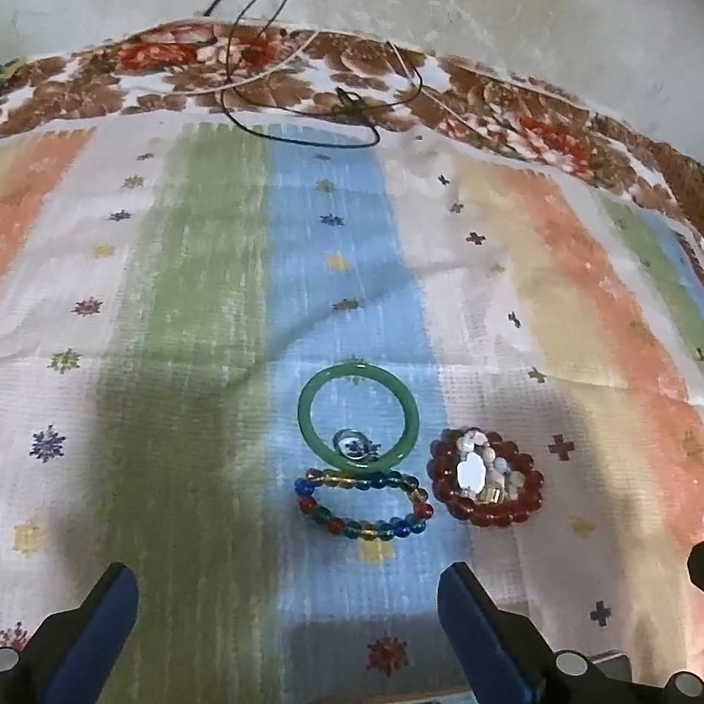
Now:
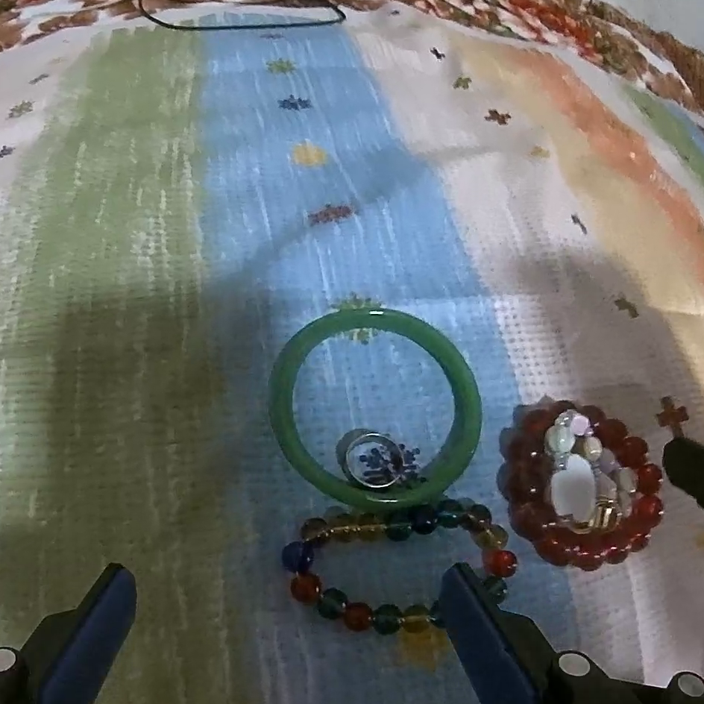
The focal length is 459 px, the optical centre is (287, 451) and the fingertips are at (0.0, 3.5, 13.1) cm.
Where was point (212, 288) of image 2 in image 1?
[270, 341]
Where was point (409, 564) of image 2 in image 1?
[368, 502]
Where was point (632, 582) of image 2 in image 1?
[517, 542]
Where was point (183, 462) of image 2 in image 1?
[246, 432]
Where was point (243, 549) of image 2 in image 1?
[275, 482]
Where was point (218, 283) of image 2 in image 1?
[274, 338]
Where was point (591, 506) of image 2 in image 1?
[482, 484]
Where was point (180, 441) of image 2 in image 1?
[245, 421]
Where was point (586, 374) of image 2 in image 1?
[496, 415]
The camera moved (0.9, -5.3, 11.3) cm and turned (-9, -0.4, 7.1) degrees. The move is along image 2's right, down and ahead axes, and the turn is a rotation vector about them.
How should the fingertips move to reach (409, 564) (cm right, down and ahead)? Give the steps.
Match in image 1: (368, 502)
Lens distortion: small
Without the rotation = (368, 502) rotated by (9, 0.4, -7.1) degrees = (372, 419)
Parallax in y = 419 - 564 = -145 px
Pixels from centre = 419 - 451 = -32 px
Depth = (focal length * move down - pixels from centre * move ahead) / parallax = (459 * (-5.3) - (-32) * 11.3) / (-145) = (-2432.7 - (-361.6)) / (-145) = -2071.1 / (-145) = 14.3 cm
Right of the camera ~ 4.0 cm
Down from the camera ~ 3.7 cm
Offset = (right, down, depth) - fingertips = (4.0, 3.7, 14.3) - (0.0, 3.5, 13.1) = (4.0, 0.2, 1.2) cm
If I closed now, would that point be between the fingertips? maybe
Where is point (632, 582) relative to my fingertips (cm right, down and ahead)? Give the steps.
Match in image 1: (517, 542)
Lens distortion: too large to triangulate
Depth ~ 13.4 cm
Right of the camera ~ 13.3 cm
Down from the camera ~ 5.0 cm
Offset = (right, down, depth) - fingertips = (13.3, 5.0, 13.4) - (0.0, 3.5, 13.1) = (13.3, 1.5, 0.3) cm
If I closed now, would that point be between the fingertips? no
